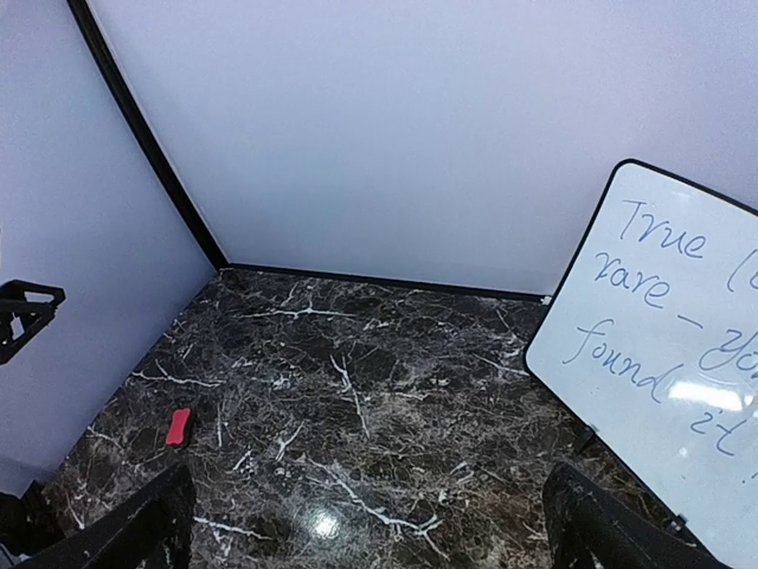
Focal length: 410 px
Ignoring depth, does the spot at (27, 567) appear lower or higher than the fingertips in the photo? lower
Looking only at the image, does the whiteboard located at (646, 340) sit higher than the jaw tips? yes
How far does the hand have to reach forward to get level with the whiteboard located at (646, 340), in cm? 23.6 cm
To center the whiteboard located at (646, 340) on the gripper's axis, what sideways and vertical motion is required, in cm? 29.2 cm to the right / 11.9 cm down
